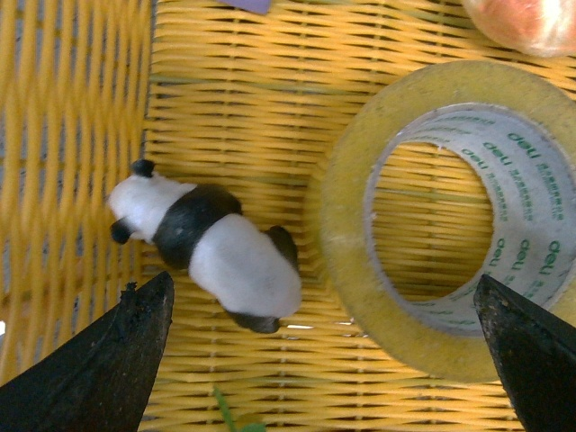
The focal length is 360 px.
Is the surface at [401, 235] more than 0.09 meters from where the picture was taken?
yes

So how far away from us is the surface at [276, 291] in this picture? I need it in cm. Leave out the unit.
12.4

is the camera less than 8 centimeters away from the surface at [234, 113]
no

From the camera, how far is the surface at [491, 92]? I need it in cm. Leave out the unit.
12.4

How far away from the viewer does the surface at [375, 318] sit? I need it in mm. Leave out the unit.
117

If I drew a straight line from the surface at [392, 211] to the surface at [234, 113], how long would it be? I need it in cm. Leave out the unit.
8.7

